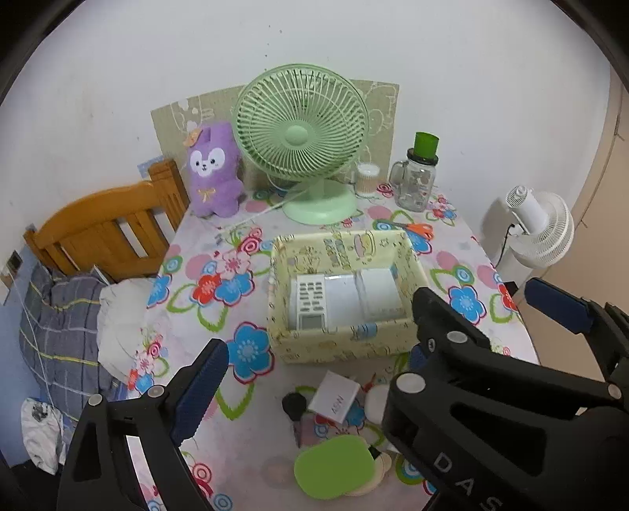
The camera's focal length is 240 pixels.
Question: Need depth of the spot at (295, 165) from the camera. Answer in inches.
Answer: roughly 14.3 inches

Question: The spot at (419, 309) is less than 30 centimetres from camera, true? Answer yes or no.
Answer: yes

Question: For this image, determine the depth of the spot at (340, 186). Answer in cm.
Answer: roughly 56.4 centimetres

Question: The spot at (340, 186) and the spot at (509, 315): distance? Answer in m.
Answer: roughly 0.478 metres

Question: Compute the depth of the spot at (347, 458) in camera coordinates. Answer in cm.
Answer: roughly 22.1 centimetres

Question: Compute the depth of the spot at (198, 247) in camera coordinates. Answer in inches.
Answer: roughly 18.5 inches

